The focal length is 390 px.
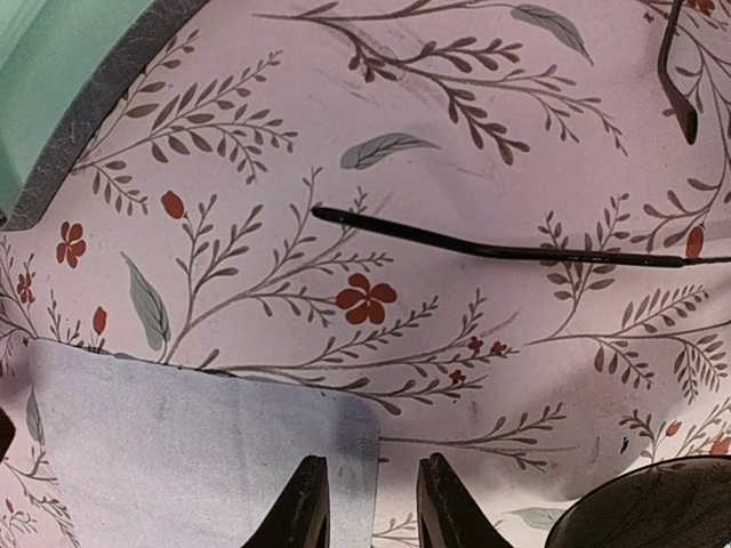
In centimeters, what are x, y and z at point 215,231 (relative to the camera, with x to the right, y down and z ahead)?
(-4.2, -1.1, 10.3)

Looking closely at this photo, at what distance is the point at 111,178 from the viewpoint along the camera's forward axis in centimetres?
10.5

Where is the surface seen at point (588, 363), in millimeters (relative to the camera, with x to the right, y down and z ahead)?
(62, 26, 96)

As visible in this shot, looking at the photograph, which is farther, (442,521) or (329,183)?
(329,183)

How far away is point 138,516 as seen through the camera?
0.378ft

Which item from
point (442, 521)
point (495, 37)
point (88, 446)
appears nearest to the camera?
point (442, 521)

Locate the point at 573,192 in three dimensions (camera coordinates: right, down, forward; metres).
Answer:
(0.055, -0.021, 0.093)

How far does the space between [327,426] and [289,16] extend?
0.392 feet

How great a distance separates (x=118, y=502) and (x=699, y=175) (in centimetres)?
24.0

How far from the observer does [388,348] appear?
10.0cm

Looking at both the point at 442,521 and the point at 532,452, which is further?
the point at 532,452

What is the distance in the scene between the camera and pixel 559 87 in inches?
3.57

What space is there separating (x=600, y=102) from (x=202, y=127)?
11.4 cm

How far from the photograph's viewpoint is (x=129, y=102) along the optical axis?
103 millimetres

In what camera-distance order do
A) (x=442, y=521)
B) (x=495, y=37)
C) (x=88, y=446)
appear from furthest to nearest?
1. (x=88, y=446)
2. (x=495, y=37)
3. (x=442, y=521)

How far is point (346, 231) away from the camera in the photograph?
0.099 metres

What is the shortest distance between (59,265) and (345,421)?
0.113m

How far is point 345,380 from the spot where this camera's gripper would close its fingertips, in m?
0.026

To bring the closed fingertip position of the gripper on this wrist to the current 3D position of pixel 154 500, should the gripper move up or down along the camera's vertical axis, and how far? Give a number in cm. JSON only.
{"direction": "down", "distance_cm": 3.3}

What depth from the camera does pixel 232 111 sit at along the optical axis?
10.0cm

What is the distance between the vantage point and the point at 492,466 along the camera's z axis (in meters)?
0.100

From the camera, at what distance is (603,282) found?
0.307 ft

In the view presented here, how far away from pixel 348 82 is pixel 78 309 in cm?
11.6

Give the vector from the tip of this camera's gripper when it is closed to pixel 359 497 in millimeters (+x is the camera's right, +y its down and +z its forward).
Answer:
(-4, 16, 11)

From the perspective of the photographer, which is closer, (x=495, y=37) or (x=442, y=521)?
(x=442, y=521)

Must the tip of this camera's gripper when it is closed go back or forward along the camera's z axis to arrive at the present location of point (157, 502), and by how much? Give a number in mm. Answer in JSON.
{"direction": "forward", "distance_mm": 20}

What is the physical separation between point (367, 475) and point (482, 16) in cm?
13.7
